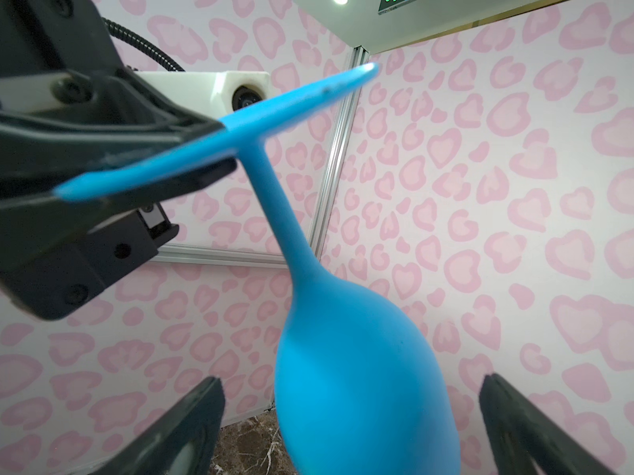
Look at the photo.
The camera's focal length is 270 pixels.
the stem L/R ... left
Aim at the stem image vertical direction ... up
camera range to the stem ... 8cm
